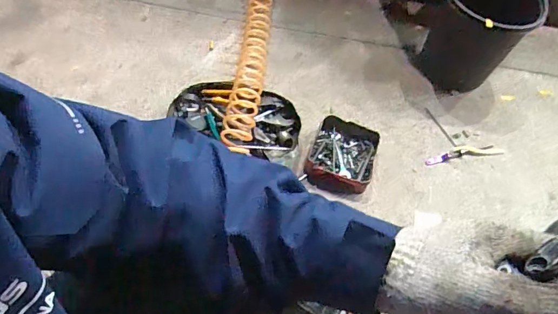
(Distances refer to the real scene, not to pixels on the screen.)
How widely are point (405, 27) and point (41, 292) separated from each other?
48.39 inches

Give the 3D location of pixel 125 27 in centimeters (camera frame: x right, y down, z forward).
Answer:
(-44.2, -37.1, 123.0)

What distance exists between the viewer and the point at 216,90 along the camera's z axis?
1033mm

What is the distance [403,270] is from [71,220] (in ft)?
0.727

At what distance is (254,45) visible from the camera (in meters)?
1.127

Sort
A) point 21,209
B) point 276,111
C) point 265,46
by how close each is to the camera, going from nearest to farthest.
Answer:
point 21,209, point 276,111, point 265,46

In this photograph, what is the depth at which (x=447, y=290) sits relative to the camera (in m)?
0.253

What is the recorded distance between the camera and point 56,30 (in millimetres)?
1233

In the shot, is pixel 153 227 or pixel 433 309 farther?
pixel 153 227

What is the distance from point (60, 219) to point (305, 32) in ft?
3.465

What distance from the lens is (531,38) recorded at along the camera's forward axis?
1.215 meters

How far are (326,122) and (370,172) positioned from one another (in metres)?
0.161

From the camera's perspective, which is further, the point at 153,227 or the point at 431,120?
the point at 431,120

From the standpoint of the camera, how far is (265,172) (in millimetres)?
347

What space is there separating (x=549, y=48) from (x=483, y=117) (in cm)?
33.3

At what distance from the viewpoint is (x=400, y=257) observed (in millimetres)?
279

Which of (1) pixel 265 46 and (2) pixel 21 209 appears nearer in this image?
(2) pixel 21 209

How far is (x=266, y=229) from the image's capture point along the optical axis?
31.3 centimetres

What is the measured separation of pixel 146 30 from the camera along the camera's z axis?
122.3cm

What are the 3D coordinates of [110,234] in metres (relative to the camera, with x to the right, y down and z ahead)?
(-0.123, 0.056, 0.312)

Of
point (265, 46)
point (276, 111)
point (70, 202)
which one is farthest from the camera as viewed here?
point (265, 46)

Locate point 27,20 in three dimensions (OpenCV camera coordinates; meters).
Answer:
(-0.730, -0.394, 1.241)

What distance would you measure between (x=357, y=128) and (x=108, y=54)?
704mm
